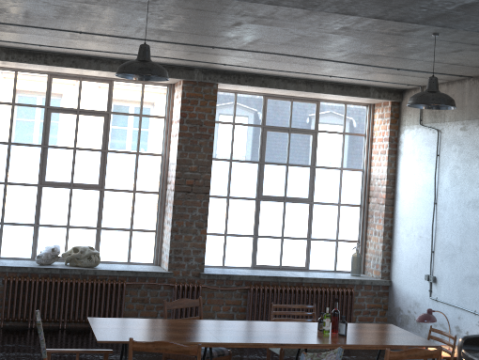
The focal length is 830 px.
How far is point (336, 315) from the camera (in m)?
7.876
